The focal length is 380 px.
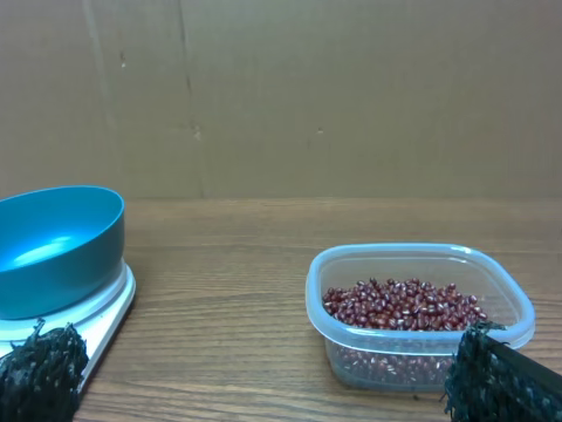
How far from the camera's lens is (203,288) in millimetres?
419

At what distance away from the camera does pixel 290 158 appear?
1.977ft

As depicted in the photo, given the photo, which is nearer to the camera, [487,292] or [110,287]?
[487,292]

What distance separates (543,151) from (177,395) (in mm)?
593

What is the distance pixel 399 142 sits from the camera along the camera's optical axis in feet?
1.899

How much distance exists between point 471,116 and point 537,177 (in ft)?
0.490

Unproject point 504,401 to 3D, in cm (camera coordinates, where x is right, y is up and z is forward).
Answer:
(4.5, -3.9, 7.8)

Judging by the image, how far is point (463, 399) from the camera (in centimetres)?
9.3

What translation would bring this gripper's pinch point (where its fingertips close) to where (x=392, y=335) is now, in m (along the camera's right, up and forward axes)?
(0.074, -0.046, 0.153)

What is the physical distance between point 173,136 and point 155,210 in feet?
0.399

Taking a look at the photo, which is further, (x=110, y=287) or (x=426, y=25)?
(x=426, y=25)

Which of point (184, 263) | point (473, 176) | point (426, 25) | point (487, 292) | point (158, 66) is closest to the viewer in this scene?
point (487, 292)

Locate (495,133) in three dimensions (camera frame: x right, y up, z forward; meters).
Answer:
(0.315, 0.115, 0.561)

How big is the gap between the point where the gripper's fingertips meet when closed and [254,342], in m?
0.264

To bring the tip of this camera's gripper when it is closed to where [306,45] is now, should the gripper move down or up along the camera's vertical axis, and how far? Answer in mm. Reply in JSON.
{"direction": "up", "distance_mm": 266}

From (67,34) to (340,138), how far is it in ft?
1.416

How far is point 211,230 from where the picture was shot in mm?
541

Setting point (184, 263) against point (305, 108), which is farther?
point (305, 108)

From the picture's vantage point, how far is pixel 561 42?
50.2 cm

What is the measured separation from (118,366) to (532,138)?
24.04 inches

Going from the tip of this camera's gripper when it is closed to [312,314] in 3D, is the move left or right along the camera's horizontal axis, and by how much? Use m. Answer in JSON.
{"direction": "right", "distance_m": 0.024}

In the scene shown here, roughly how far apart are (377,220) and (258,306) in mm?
241

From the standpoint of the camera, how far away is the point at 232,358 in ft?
1.080

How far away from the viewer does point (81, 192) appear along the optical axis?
41.9 centimetres

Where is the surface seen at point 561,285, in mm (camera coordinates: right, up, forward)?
(294, -78, 402)

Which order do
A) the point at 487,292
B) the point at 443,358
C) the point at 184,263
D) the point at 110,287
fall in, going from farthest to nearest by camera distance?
the point at 184,263, the point at 110,287, the point at 487,292, the point at 443,358

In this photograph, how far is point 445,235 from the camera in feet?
1.648
